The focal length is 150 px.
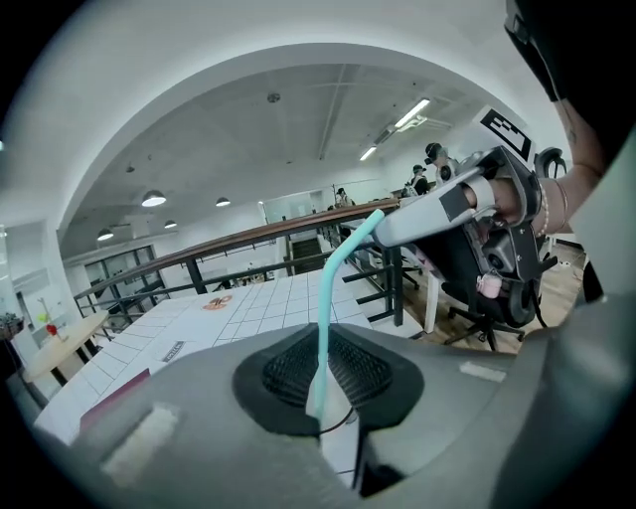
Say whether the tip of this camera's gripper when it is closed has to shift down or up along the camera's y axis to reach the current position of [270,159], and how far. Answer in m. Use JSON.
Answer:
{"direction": "up", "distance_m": 3.197}

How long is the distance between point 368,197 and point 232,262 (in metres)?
6.114

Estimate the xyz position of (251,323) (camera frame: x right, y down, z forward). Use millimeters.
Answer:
(-185, 196, 366)

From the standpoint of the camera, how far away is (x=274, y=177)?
4847 millimetres

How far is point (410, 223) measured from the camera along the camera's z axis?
0.339ft

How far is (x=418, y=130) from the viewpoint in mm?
3567

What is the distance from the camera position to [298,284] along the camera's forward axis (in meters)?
0.559

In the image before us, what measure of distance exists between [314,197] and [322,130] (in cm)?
241.7

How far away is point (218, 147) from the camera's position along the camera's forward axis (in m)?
2.891

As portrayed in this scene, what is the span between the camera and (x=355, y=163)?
534.4cm

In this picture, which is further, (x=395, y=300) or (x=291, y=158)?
(x=291, y=158)

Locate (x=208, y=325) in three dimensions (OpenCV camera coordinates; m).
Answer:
(-0.341, 0.226, 0.369)

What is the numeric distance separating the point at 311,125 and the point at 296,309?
14.541 ft

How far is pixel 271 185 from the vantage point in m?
4.940

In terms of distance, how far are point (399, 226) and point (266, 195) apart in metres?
5.673

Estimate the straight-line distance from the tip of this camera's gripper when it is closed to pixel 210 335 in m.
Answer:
0.414

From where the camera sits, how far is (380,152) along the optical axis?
17.120 ft

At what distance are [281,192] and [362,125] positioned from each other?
3400mm

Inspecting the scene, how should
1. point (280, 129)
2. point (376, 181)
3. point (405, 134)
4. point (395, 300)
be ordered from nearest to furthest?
point (395, 300) → point (280, 129) → point (405, 134) → point (376, 181)

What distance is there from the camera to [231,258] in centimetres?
535.2

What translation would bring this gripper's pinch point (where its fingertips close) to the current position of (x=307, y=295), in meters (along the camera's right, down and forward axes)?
(-0.048, 0.088, 0.356)

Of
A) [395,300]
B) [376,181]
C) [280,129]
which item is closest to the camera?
[395,300]

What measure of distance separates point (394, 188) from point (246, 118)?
5.641m

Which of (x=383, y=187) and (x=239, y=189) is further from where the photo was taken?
(x=383, y=187)

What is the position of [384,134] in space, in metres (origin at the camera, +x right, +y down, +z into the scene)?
(1.711, -3.132, 3.236)

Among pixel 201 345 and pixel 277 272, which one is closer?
pixel 201 345

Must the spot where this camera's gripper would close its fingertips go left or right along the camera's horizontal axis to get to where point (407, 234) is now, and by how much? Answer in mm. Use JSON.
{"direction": "right", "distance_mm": 60}
